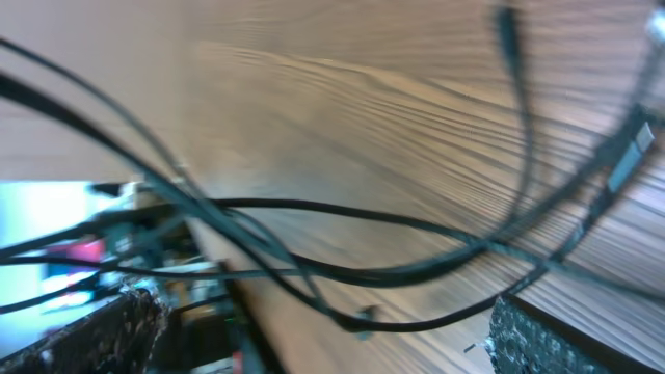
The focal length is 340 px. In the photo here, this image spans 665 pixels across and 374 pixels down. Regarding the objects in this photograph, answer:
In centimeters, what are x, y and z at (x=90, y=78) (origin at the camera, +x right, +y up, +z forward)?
(-54.8, 24.6, 76.6)

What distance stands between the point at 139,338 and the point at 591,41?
0.215 m

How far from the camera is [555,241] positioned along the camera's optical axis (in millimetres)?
171

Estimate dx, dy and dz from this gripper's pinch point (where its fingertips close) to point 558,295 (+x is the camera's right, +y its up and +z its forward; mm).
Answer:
(117, -21, 76)

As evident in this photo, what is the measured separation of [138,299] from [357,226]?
9.00 inches

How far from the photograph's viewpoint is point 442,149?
22.8cm

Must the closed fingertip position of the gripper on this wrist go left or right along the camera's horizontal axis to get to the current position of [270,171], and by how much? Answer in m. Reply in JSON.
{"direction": "left", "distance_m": 0.079}

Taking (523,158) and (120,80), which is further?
(120,80)

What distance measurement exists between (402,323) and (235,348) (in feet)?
1.026

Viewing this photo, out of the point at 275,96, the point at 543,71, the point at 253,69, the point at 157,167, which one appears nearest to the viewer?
the point at 543,71

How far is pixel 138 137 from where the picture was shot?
0.847m

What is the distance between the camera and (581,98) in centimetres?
16.1

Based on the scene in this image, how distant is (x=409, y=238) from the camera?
252 mm

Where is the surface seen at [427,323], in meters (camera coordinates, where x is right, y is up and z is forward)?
(0.070, -0.098, 0.239)

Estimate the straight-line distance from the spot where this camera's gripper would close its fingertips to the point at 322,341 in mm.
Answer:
286

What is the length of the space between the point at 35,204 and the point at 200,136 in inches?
119.21

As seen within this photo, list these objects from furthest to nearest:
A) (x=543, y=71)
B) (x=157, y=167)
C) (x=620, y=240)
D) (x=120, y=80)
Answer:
(x=157, y=167) → (x=120, y=80) → (x=543, y=71) → (x=620, y=240)

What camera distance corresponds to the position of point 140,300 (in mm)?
86

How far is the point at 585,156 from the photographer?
160 millimetres

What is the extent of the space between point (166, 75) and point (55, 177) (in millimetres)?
352

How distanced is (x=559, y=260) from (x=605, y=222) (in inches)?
1.10

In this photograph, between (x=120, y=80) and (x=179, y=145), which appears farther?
(x=179, y=145)

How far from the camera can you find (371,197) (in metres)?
0.287

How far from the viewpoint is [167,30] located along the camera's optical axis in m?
0.814

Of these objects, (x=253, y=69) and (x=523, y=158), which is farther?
(x=253, y=69)

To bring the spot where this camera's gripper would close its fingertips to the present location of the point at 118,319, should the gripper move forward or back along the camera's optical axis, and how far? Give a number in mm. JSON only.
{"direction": "back", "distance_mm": 18}

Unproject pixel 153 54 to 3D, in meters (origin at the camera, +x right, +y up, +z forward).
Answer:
(-0.430, 0.319, 0.815)
